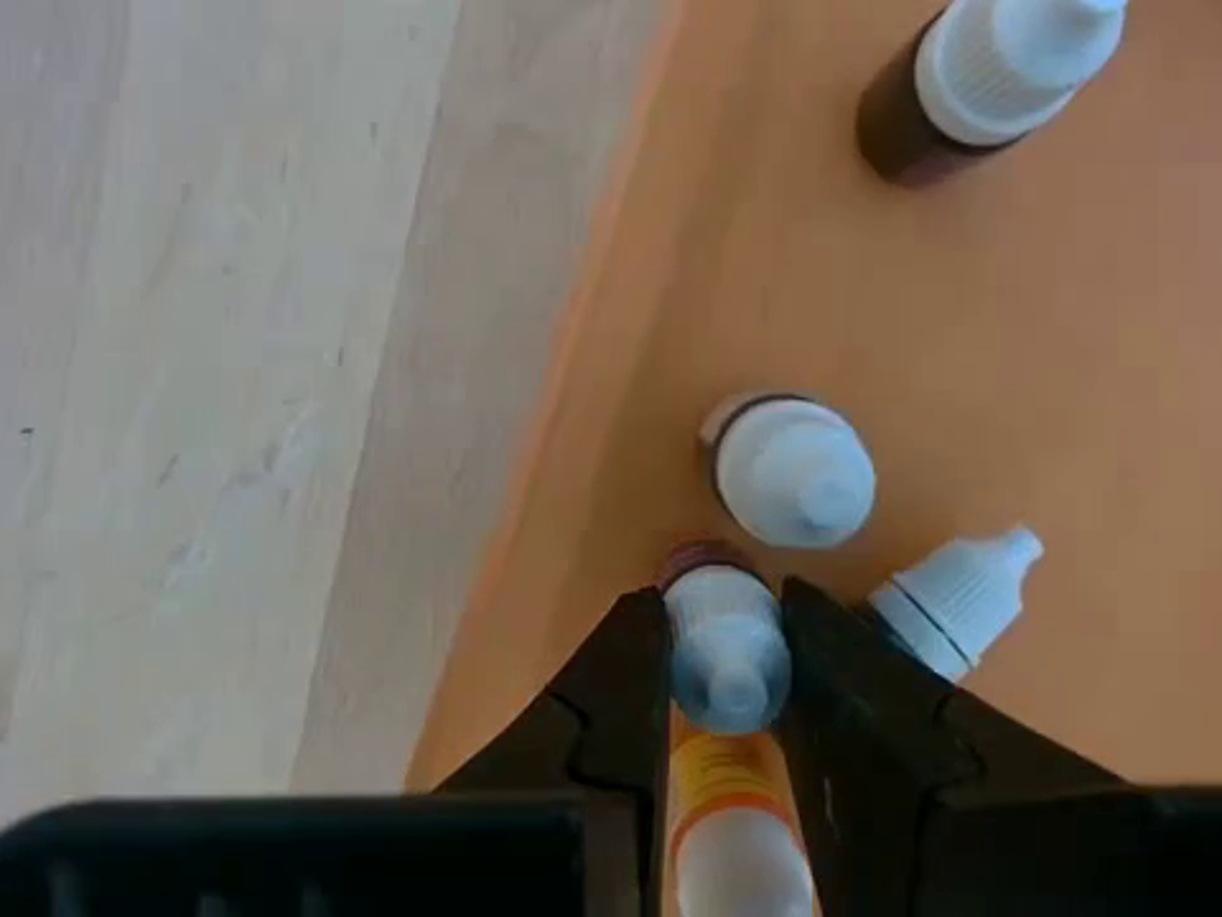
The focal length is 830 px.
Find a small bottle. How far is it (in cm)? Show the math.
Location: (795, 480)
Endpoints: (714, 472), (874, 472)
Span in pixels = 874 - 714 = 160 px
Physical span: about 2.0 cm
Depth = focal length * physical span / span in pixels = 830 * 2.0 / 160 = 10.4 cm
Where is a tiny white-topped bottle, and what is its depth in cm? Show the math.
Location: (948, 602)
Endpoints: (935, 550), (1002, 630)
Span in pixels = sqrt((1002 - 935)^2 + (630 - 550)^2) = 104 px
Physical span: about 1.4 cm
Depth = focal length * physical span / span in pixels = 830 * 1.4 / 104 = 11.2 cm
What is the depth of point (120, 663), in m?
0.134
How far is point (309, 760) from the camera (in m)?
0.137
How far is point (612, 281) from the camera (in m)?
0.128
